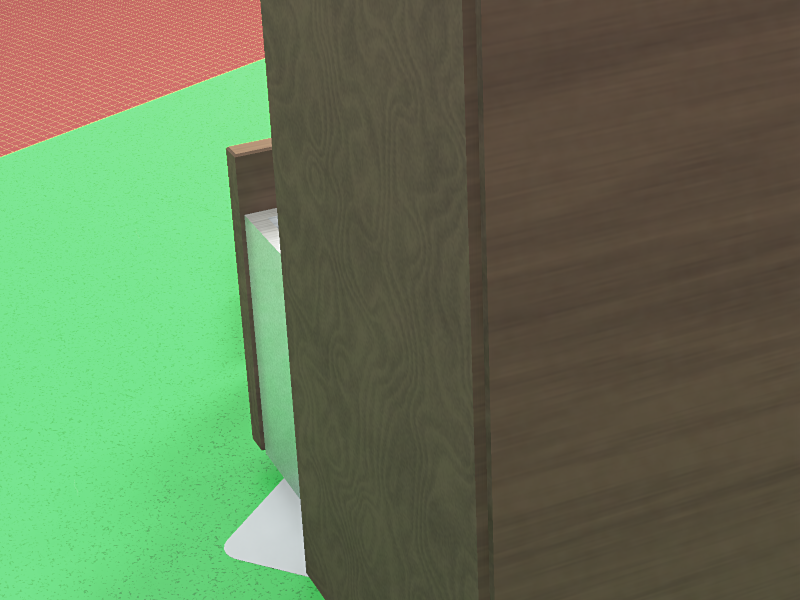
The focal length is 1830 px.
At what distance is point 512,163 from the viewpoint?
0.53 meters

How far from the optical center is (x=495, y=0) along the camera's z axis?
1.670ft

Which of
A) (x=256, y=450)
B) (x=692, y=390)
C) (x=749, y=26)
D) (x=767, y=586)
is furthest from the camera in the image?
(x=256, y=450)

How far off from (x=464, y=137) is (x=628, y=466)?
0.452ft

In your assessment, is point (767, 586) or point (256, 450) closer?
point (767, 586)

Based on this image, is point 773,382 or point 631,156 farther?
point 773,382

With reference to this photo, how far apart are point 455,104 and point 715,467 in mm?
171

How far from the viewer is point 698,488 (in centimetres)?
61.9

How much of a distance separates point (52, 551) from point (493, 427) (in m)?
0.31

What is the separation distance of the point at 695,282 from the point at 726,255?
1.3 centimetres

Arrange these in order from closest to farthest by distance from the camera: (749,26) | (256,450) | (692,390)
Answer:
1. (749,26)
2. (692,390)
3. (256,450)

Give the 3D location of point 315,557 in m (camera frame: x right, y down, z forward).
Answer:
(-0.036, 0.109, 0.771)

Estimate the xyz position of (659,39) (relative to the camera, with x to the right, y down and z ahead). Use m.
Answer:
(0.076, -0.077, 0.537)

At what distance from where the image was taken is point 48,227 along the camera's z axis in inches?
44.16

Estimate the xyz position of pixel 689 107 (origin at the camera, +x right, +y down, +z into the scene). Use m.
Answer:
(0.088, -0.058, 0.552)

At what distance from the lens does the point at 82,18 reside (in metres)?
3.56

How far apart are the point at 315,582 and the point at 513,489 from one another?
217mm

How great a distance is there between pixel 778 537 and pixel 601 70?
0.20m

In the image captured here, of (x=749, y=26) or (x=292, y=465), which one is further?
(x=292, y=465)

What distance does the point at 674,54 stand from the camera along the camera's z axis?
1.777 feet

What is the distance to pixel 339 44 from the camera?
60.6 centimetres

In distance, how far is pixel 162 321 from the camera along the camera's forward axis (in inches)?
39.56

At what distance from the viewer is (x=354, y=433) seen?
68.5 cm
